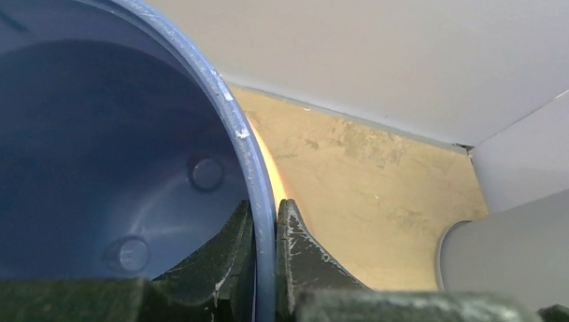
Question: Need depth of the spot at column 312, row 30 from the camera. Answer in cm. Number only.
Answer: 56.9

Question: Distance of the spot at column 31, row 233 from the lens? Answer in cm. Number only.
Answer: 21.1

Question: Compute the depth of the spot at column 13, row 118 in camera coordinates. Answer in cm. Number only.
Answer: 19.5

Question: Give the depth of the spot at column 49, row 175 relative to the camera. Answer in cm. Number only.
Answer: 21.4

